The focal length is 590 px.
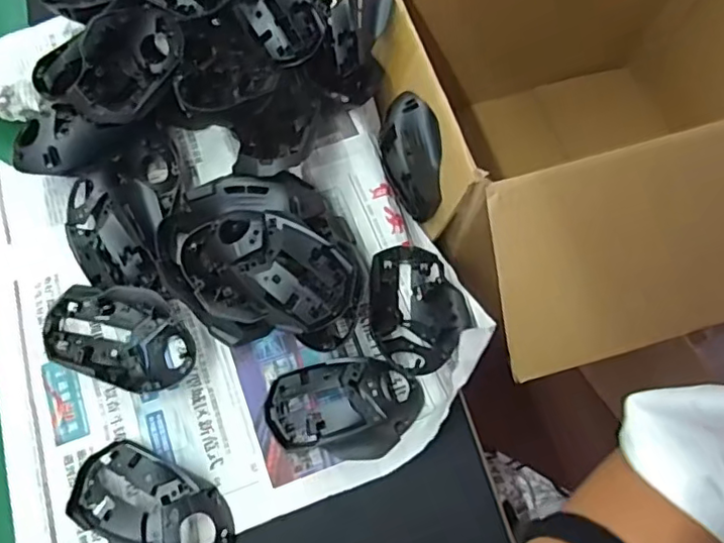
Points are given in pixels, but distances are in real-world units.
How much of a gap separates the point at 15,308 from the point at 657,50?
36.59 inches

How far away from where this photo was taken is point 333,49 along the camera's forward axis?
0.542 meters

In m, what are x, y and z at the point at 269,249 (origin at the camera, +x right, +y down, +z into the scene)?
(-0.067, -0.015, 0.424)

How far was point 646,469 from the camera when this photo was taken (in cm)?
33.9

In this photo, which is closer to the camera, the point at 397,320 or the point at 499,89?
the point at 397,320

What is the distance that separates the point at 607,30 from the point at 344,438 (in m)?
0.789

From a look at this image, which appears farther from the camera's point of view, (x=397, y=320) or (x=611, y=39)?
(x=611, y=39)

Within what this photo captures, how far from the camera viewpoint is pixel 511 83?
102.3 centimetres

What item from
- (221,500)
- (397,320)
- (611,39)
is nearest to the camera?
(221,500)

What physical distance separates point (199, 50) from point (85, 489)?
0.387 metres

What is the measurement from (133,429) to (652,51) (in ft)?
2.977

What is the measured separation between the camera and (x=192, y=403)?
45.3 cm

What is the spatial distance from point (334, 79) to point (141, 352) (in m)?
0.301

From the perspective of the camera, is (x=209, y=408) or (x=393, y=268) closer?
(x=209, y=408)

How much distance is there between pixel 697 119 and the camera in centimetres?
93.8

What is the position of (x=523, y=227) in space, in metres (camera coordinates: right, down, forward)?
(0.128, -0.035, 0.480)

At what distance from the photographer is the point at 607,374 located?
1.075 meters

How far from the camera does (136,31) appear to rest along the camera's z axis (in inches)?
19.87

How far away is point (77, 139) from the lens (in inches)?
18.48

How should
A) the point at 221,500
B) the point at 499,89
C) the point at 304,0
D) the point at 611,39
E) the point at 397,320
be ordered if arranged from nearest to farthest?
the point at 221,500, the point at 397,320, the point at 304,0, the point at 611,39, the point at 499,89

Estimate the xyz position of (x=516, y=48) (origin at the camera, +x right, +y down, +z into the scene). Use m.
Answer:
(0.251, -0.363, 0.983)

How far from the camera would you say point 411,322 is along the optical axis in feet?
1.590

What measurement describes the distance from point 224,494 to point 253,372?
3.59 inches
